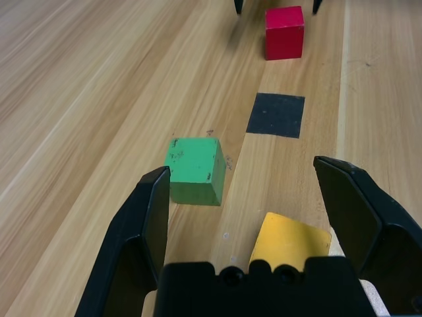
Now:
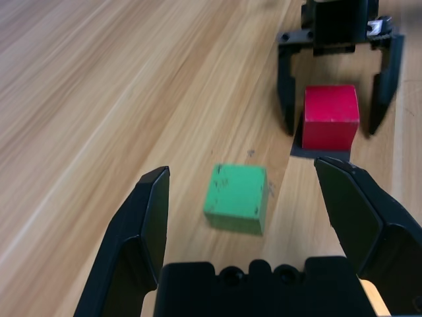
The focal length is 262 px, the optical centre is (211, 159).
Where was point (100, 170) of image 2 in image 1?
[64, 157]
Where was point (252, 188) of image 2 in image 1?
[206, 157]
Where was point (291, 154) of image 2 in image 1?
[247, 131]
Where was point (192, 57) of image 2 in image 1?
[156, 48]
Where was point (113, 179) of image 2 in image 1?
[77, 164]
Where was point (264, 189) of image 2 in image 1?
[217, 158]
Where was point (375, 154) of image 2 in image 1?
[322, 126]
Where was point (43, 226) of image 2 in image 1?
[5, 215]
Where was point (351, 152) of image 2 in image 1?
[301, 125]
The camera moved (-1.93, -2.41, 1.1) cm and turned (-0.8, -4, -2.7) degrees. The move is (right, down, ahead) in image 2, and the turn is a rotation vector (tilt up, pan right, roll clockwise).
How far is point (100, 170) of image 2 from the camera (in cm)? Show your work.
In image 1: (64, 157)
Lens distortion: small
With the camera's turn undone = (64, 157) rotated by (0.8, 4, 2.7) degrees = (87, 147)
Disparity in y = 147 − 170 = -23 px
Pixels from centre = 147 − 159 = -12 px
Depth = (focal length × move down − pixels from centre × move ahead) / disparity = (262 × (-2.41) − (-12) × 1.1) / (-23) = (-631.42 − (-13.2)) / (-23) = -618.22 / (-23) = 26.9 cm
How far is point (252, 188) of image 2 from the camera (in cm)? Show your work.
In image 1: (206, 157)
Lens distortion: small
With the camera's turn undone = (206, 157) rotated by (0.8, 4, 2.7) degrees = (224, 154)
Disparity in y = 154 − 188 = -34 px
Pixels from centre = 154 − 159 = -5 px
Depth = (focal length × move down − pixels from centre × move ahead) / disparity = (262 × (-2.41) − (-5) × 1.1) / (-34) = (-631.42 − (-5.5)) / (-34) = -625.92 / (-34) = 18.4 cm
